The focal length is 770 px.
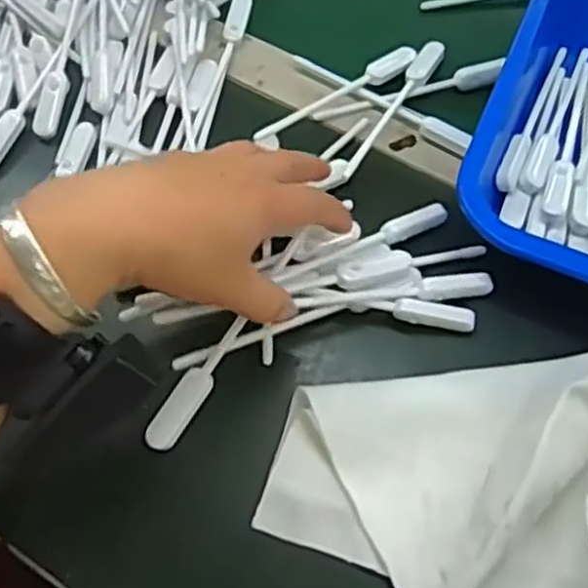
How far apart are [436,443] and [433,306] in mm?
71

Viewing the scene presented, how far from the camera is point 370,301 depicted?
425mm

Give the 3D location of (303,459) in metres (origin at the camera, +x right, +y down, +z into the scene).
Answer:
(0.006, 0.081, 0.399)

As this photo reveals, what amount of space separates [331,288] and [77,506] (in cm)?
16.8

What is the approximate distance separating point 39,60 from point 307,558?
35.3 cm

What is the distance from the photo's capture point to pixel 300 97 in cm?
50.5

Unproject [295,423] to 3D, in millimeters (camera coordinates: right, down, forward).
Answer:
(2, 65, 407)

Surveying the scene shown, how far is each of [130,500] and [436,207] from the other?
0.752ft

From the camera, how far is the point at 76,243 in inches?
11.77

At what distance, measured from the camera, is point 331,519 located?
38.7 cm

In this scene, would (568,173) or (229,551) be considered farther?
(568,173)

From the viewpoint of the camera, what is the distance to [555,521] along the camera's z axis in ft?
1.240

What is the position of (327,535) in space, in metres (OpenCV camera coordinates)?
(0.017, 0.113, 0.385)

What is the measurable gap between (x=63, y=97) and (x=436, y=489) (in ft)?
1.092

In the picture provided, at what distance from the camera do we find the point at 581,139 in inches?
18.21

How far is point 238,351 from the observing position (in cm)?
42.3

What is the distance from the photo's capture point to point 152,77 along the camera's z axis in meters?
0.507

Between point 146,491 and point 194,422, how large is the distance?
40 mm

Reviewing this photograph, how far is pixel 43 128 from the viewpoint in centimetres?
49.3
